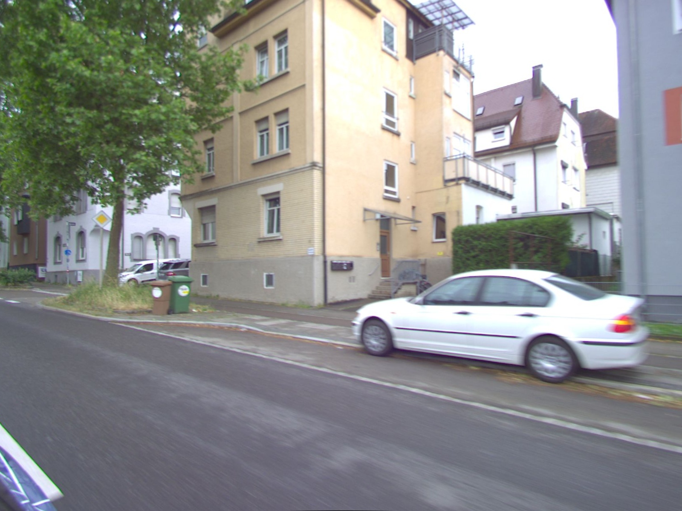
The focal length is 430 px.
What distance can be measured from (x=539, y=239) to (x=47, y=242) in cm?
4012

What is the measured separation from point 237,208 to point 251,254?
2.28 metres

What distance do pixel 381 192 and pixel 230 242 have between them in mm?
7169

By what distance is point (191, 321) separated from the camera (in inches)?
424

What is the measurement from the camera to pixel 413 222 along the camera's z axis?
69.7 ft

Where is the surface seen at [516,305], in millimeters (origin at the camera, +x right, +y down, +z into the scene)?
(2383, 661, 5752)

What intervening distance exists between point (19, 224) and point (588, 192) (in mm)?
53786

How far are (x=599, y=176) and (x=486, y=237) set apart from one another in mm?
26923

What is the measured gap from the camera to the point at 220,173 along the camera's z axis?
20.1m

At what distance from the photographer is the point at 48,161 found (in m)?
15.5

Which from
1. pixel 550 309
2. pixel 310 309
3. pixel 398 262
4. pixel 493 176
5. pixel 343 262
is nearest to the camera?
pixel 550 309

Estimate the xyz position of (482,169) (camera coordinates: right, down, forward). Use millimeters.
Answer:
(6985, -4154, 20935)

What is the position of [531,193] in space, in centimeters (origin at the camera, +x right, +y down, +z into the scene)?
(1301, -409, 2892)

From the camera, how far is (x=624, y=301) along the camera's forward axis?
5.05m

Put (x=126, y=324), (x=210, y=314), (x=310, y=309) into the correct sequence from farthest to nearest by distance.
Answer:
(x=310, y=309), (x=210, y=314), (x=126, y=324)

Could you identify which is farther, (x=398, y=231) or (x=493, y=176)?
(x=493, y=176)

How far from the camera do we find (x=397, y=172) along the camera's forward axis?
20.1 meters

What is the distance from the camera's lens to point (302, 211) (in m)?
16.2

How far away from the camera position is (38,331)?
31.3 ft

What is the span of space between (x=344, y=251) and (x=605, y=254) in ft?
45.2

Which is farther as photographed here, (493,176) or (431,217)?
(493,176)

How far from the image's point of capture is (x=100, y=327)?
986 cm

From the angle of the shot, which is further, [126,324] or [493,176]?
[493,176]
